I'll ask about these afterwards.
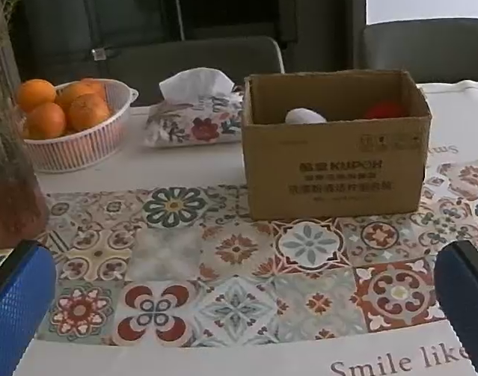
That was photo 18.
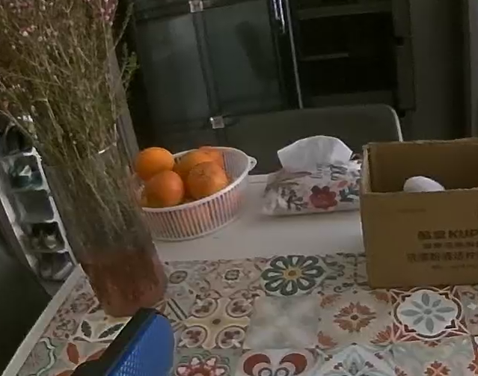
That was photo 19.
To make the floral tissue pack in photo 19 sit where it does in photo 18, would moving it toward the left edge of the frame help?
Yes
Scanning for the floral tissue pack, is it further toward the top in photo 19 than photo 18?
No
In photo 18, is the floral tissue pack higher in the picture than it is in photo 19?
Yes
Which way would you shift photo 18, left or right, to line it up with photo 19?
Right
